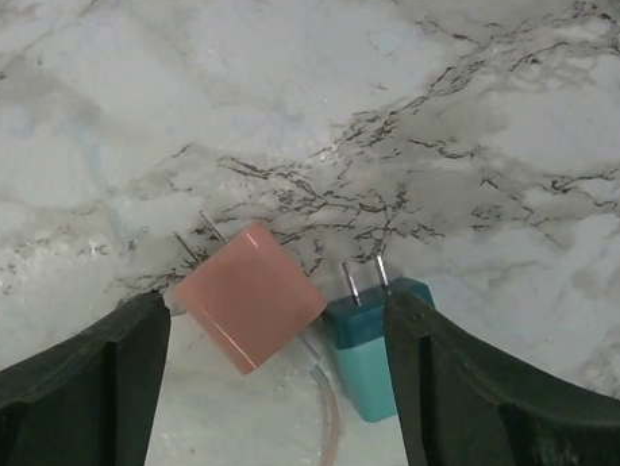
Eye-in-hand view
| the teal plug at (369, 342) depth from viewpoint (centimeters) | 20 |
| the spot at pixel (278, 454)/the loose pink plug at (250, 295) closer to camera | loose pink plug at (250, 295) |
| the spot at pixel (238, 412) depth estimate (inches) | 9 |
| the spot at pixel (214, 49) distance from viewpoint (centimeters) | 21 |
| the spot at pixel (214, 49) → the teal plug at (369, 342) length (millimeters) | 130 |
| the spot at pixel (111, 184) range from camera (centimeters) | 21 |
